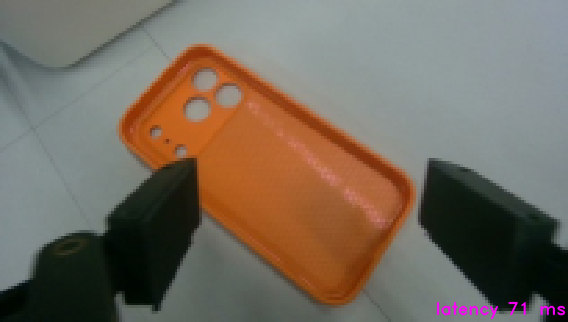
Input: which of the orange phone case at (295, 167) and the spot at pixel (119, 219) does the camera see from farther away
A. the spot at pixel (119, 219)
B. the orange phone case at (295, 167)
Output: B
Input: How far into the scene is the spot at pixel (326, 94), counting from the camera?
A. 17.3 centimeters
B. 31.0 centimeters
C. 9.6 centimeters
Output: A
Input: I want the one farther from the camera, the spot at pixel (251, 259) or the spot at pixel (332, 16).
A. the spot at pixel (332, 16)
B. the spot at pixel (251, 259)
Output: A
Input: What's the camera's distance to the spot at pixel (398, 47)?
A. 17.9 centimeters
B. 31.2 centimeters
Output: A
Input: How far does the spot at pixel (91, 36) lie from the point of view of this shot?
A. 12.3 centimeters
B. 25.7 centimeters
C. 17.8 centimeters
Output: C
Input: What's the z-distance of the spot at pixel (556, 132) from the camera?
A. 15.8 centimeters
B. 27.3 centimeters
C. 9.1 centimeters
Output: A
